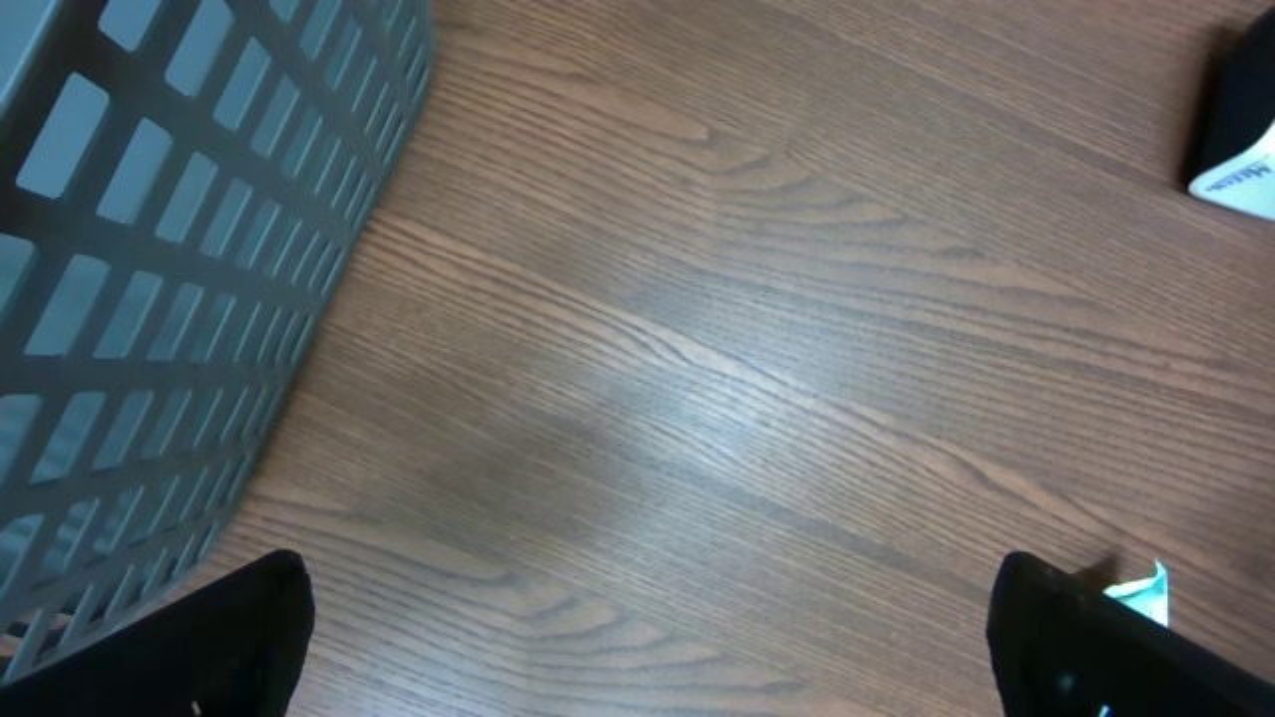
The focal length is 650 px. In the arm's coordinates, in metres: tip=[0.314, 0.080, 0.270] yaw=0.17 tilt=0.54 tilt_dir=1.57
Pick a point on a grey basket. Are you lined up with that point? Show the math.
Grey basket: at (210, 116)
Where the gripper would land: (588, 455)
Error right in the image ≈ -0.112 m
Error up in the image ≈ 0.105 m
Image right, in the arm's axes = (cos(yaw), sin(yaw)) = (cos(0.17), sin(0.17)) = (0.986, 0.169)
Image up, in the arm's axes = (-sin(yaw), cos(yaw)) = (-0.169, 0.986)
Move = error right × image right + error up × image up = -0.112 × (0.986, 0.169) + 0.105 × (-0.169, 0.986) = (-0.128, 0.085) m
Target = tip + move = (0.314, 0.080) + (-0.128, 0.085) = (0.186, 0.165) m
Length of the move = √((-0.128)² + 0.085²) = 0.154 m
Lined up (within 0.02 m)? 0.154 ≥ 0.02, so no
